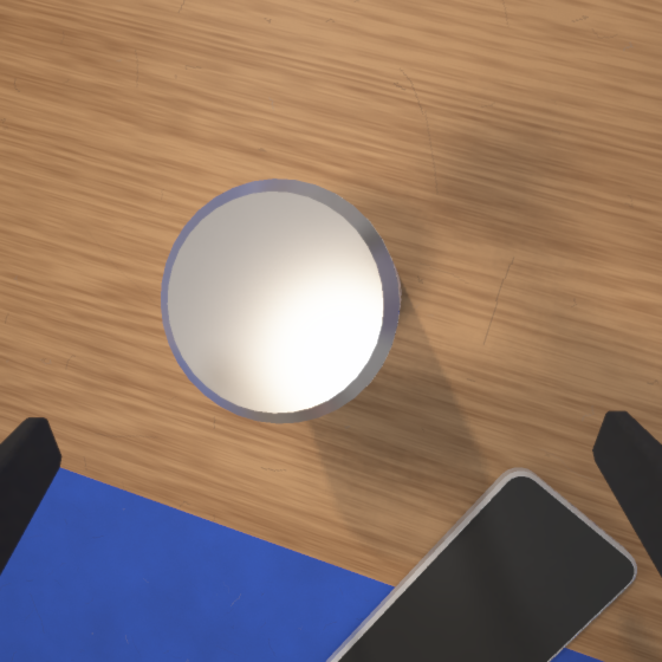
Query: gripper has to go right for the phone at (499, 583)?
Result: Yes.
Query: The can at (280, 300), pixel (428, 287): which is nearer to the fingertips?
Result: The can at (280, 300).
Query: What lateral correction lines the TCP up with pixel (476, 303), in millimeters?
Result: Right 72 millimeters.
